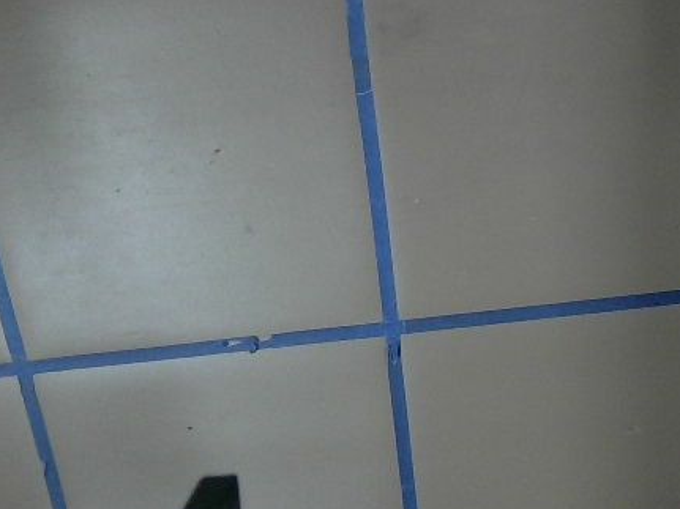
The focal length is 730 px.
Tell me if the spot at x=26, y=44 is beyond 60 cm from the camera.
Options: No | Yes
No
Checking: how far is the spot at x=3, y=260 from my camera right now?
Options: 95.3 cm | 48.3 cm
48.3 cm
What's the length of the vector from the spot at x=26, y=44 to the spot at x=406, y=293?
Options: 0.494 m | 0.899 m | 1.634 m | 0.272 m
0.272 m
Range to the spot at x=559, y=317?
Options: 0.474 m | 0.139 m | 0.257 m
0.474 m
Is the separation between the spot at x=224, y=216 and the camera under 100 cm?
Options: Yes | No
Yes
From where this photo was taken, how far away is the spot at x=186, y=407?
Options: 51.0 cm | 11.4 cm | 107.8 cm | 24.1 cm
51.0 cm
